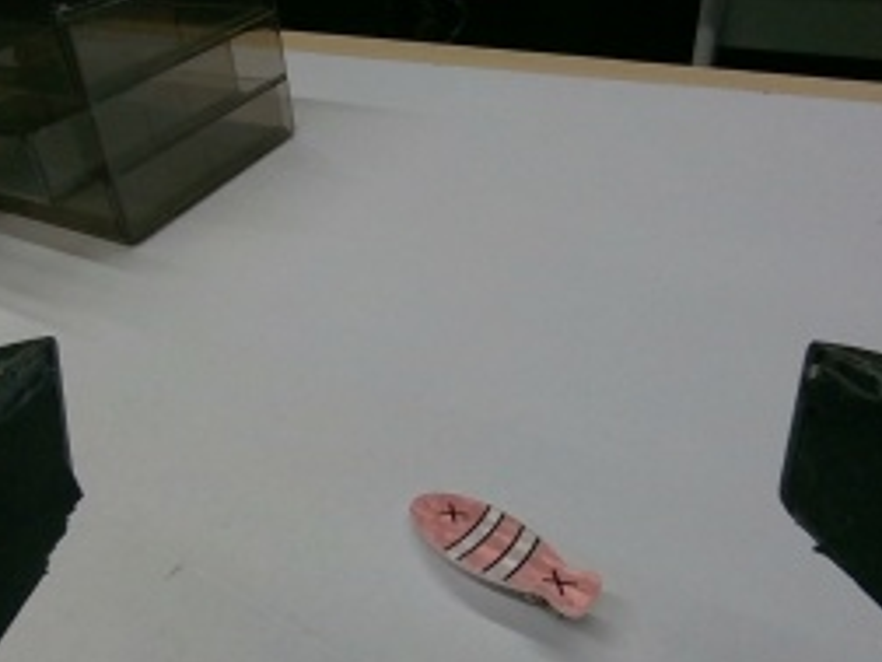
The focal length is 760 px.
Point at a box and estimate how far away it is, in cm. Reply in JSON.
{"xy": [64, 64], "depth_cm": 29.9}
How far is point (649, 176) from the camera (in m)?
0.348
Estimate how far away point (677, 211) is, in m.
0.319
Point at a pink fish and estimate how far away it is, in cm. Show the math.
Pixel: (474, 534)
Endpoints: (411, 504), (596, 597)
Size in the image = √((596 − 411)² + (597 − 504)²) = 207 px
Physical size ≈ 5.4 cm
Distance = focal length × physical size / size in the image = 760 × 5.4 / 207 = 19.8 cm
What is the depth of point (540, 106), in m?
0.427
